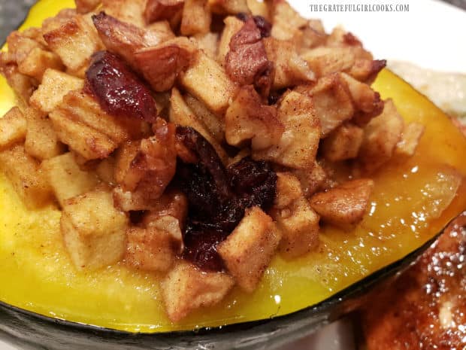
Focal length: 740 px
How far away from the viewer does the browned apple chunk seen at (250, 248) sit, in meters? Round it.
Looks like 0.15 meters.
